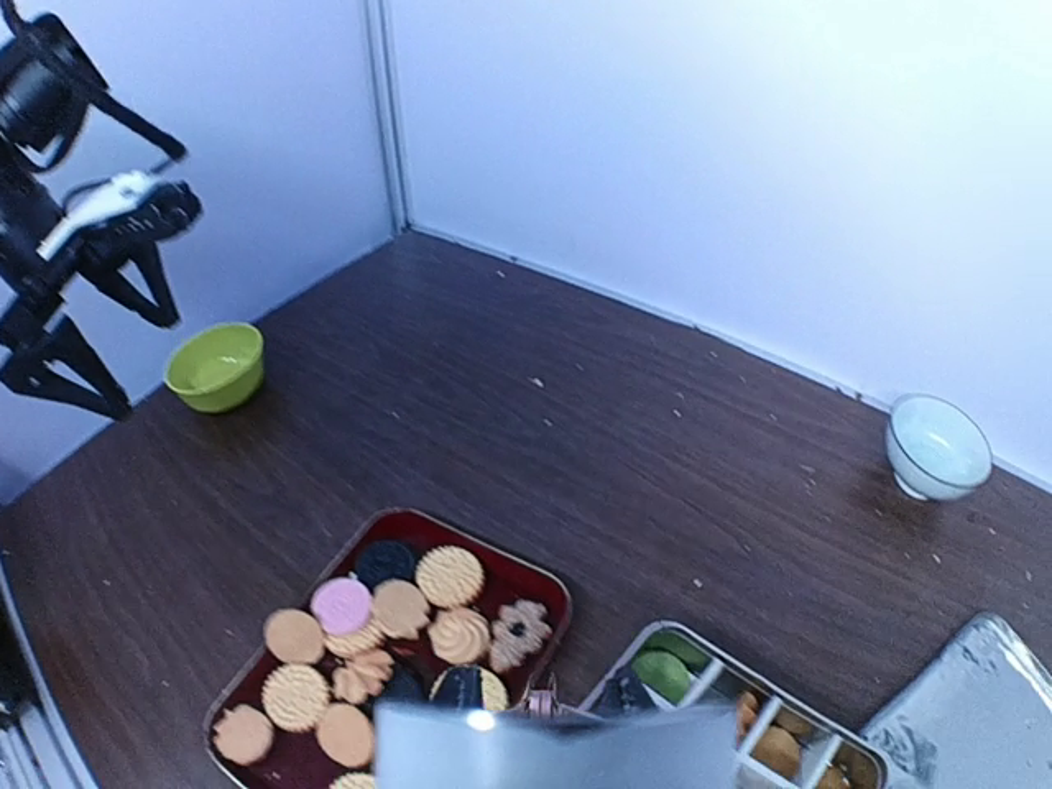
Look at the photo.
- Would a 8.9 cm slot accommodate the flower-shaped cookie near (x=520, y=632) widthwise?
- yep
